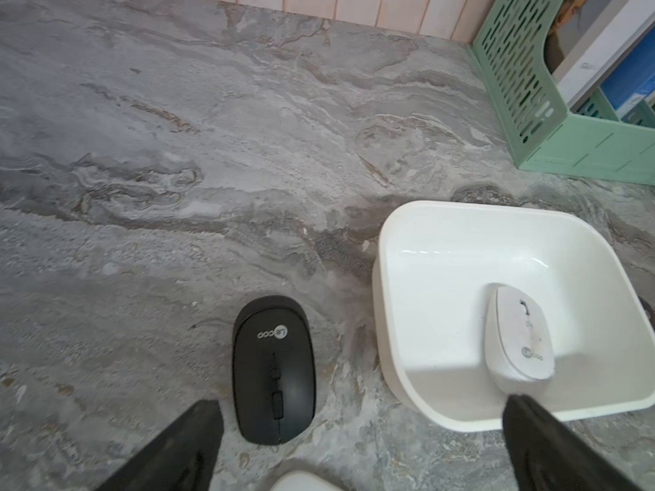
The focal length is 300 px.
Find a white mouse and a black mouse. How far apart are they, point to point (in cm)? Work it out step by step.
White mouse: pixel (518, 343), depth: about 25.5 cm
Black mouse: pixel (273, 349), depth: about 21.3 cm
Gap across the image: about 19.5 cm
Depth gap = 25.5 - 21.3 = 4.2 cm
Total distance = sqrt(gap across the image^2 + depth gap^2) = sqrt(19.5^2 + 4.2^2) = 19.9 cm
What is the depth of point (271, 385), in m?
0.206
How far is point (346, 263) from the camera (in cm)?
28.7
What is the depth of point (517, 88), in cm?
41.3
